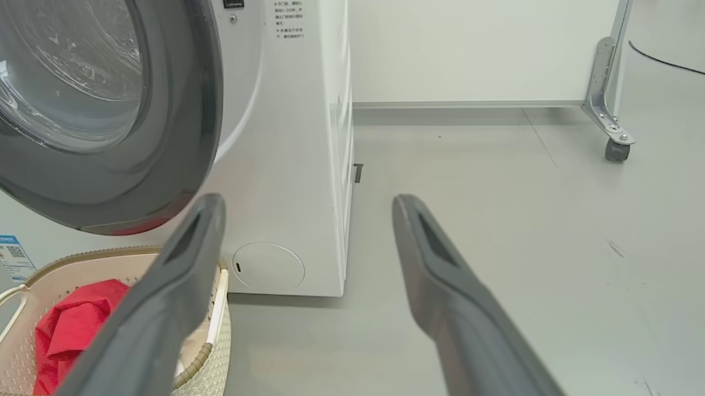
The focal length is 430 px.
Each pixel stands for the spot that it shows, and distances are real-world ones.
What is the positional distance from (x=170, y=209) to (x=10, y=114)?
25.9cm

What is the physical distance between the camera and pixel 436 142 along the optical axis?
3.632 ft

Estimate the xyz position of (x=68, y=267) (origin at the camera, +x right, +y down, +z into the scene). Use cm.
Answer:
(-39.2, 9.6, 54.1)

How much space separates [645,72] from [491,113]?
588 mm

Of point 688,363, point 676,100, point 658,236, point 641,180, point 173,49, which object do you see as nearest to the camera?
point 173,49

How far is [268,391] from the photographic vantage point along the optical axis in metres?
0.551

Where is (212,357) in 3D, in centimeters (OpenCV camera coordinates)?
(-15.1, 17.1, 44.4)

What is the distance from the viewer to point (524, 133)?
1.131 metres

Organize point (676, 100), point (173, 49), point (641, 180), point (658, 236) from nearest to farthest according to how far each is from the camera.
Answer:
point (173, 49)
point (658, 236)
point (641, 180)
point (676, 100)

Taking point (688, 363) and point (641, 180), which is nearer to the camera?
point (688, 363)

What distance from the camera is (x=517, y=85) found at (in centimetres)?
107.3

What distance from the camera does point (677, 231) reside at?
813mm

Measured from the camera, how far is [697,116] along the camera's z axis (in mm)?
1181

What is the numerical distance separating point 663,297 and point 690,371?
0.432 ft

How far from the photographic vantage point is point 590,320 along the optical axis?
653 millimetres

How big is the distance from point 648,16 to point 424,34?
4.946 ft

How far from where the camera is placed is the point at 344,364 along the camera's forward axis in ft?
1.928

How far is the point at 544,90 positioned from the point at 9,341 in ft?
3.757

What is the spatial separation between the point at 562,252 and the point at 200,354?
620 millimetres

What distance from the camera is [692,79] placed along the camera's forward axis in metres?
1.381

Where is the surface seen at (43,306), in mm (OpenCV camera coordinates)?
(-413, 146, 517)

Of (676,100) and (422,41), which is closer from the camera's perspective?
(422,41)

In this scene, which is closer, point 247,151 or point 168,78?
point 168,78
